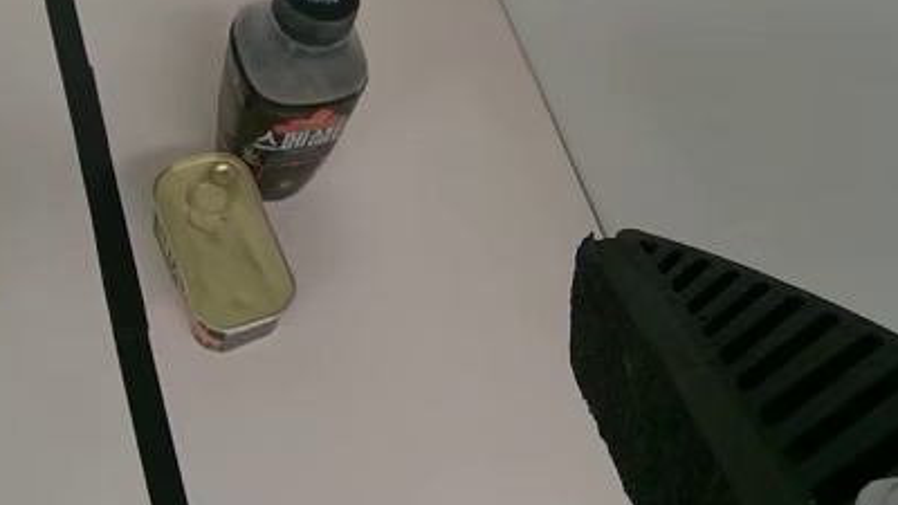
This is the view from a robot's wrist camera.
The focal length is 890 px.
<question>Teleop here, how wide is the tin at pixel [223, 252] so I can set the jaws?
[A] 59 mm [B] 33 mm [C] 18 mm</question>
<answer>[A]</answer>
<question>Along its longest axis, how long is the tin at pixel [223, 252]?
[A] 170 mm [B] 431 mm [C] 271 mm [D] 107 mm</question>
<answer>[D]</answer>
